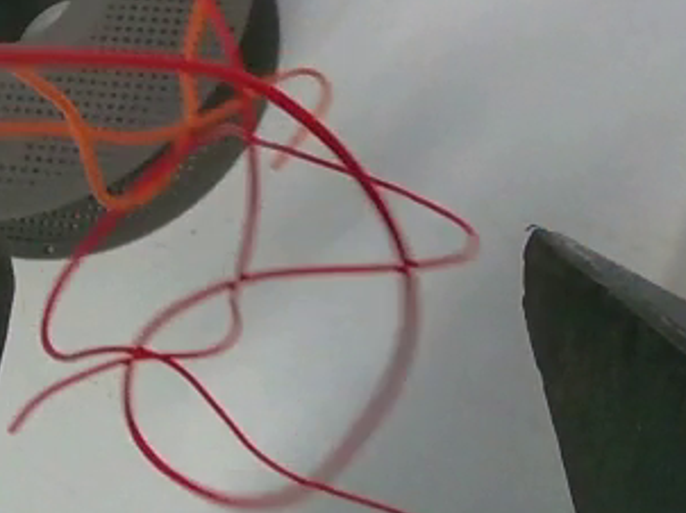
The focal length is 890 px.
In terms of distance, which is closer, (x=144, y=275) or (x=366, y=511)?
(x=366, y=511)

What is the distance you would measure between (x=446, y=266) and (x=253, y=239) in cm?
8.0

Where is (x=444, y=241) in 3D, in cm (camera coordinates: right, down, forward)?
(4.0, -0.7, 36.5)

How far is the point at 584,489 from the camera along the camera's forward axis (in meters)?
0.129

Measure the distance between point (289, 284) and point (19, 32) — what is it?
0.172 meters

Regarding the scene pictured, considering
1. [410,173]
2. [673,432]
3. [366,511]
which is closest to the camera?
[673,432]

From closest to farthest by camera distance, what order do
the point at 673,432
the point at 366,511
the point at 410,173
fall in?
the point at 673,432 < the point at 366,511 < the point at 410,173

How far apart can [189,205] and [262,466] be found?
110mm

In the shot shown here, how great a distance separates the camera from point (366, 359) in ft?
1.169

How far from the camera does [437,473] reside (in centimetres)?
34.4

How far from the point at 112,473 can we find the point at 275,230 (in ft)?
0.381

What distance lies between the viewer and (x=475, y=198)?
1.206 feet

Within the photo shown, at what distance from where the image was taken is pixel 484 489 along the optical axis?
341 mm

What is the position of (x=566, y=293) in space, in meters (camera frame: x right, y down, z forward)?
(0.032, 0.005, 0.132)

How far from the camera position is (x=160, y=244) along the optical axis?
37.6cm

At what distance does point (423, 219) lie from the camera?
36.8cm

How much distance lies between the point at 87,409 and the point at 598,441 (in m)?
0.278

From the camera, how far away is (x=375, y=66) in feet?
1.265

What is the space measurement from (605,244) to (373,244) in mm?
91

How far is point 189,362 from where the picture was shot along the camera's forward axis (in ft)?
1.188

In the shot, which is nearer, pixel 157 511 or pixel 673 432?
pixel 673 432

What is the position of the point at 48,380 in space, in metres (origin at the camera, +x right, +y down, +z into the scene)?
(-0.122, 0.051, 0.366)

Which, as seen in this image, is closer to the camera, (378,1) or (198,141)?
(198,141)
